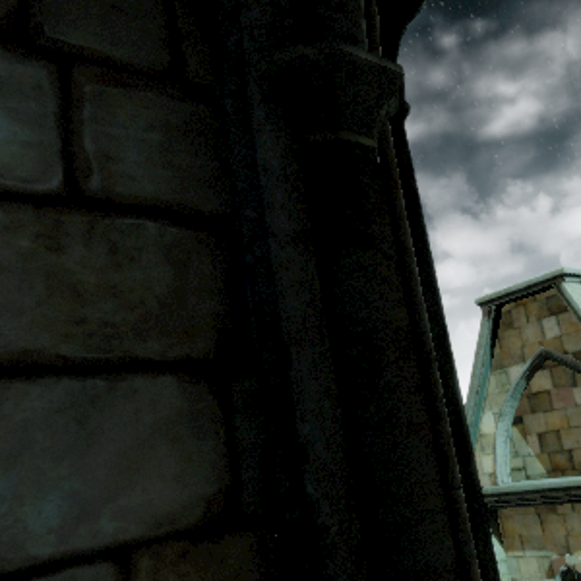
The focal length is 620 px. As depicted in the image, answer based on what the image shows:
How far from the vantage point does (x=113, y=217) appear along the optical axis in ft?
4.03

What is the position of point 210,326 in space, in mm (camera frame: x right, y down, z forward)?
(-150, 73, 1278)

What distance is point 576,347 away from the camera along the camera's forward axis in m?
12.7

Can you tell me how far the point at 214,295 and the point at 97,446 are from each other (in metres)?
0.37

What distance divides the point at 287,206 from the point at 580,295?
42.2ft

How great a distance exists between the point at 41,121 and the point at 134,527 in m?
0.73

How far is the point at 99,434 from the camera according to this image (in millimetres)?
1091

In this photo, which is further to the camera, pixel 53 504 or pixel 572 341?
pixel 572 341

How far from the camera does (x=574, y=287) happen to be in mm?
12644

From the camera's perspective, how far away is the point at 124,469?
3.59 ft

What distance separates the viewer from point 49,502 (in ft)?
3.34

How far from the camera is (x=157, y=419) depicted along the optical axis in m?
1.15

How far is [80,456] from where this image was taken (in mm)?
1065

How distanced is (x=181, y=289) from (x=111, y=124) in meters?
0.35

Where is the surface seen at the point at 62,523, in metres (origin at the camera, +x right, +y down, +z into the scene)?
(-0.34, 0.36, 1.02)

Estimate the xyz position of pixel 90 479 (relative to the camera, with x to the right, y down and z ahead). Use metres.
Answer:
(-0.31, 0.31, 1.06)

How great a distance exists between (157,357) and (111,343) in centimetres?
8

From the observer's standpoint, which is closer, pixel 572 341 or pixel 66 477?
pixel 66 477

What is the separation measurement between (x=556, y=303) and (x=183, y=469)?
44.1ft

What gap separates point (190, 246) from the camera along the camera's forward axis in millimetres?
1297
